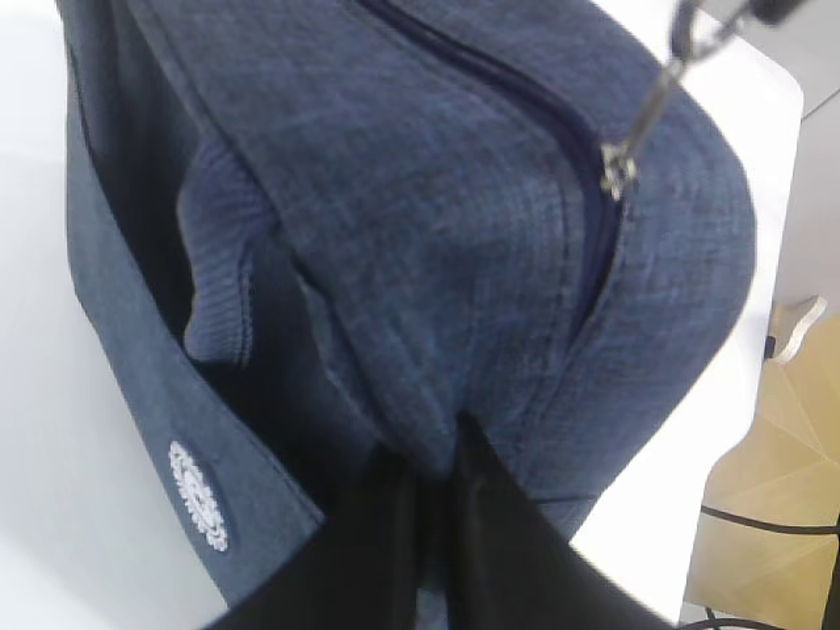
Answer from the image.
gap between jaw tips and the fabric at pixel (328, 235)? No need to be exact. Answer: The distance separating the fabric at pixel (328, 235) from the fingertips is 50 millimetres.
